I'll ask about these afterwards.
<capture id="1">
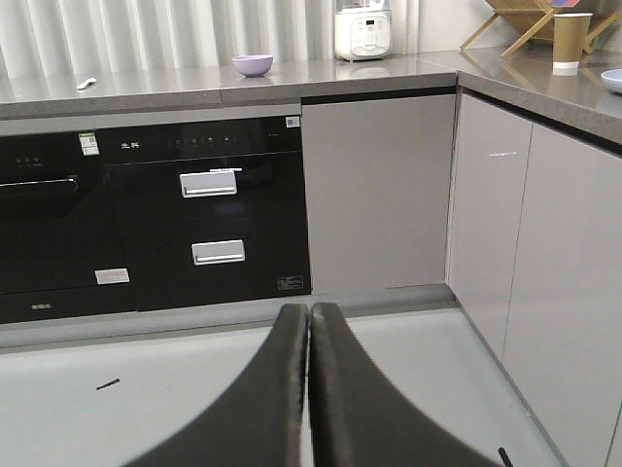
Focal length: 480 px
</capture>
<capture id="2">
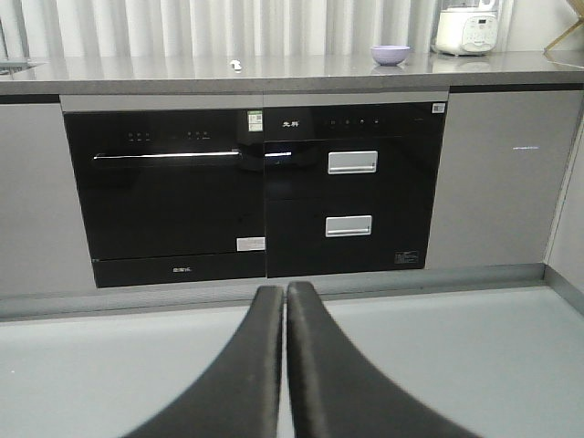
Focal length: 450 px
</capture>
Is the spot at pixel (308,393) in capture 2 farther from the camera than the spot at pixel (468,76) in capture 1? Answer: no
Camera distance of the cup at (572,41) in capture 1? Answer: about 1.25 m
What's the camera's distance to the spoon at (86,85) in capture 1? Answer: about 1.52 m
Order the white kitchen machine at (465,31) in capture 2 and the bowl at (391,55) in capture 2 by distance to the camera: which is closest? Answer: the bowl
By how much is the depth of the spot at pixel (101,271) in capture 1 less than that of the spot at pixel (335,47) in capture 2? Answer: 0.41 m
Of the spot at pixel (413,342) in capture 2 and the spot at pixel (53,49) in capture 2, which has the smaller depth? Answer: the spot at pixel (413,342) in capture 2
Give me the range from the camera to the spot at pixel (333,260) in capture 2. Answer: about 1.64 m
